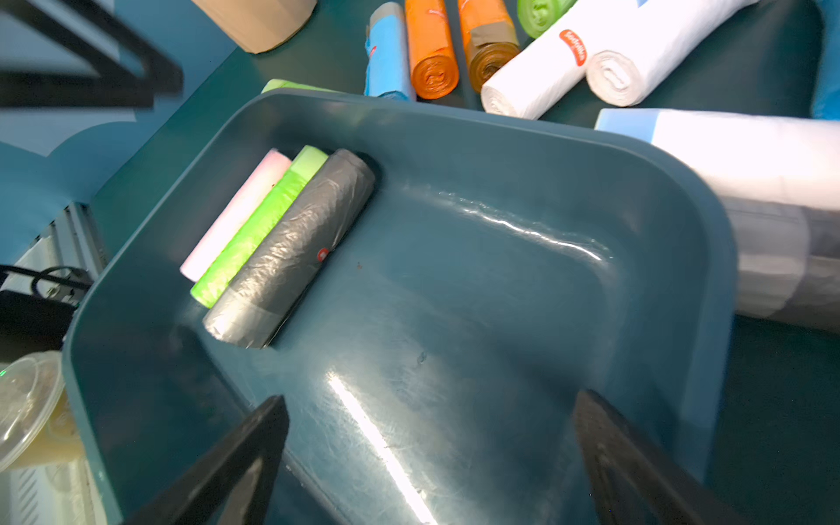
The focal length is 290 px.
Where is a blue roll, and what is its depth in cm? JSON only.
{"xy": [389, 73], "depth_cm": 28.2}
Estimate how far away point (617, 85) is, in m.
0.210
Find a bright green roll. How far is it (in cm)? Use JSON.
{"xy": [310, 159], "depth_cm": 26.1}
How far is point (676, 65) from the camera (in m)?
0.212
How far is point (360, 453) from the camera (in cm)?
18.0
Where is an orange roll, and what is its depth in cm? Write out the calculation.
Position in the image: (488, 31)
Endpoints: (464, 46), (516, 37)
Apparent span = √((516 − 464)² + (46 − 37)²) = 53 px
Actual span ≈ 4.5 cm
Depth = focal length × actual span ÷ apparent span = 290 × 4.5 ÷ 53 = 24.6 cm
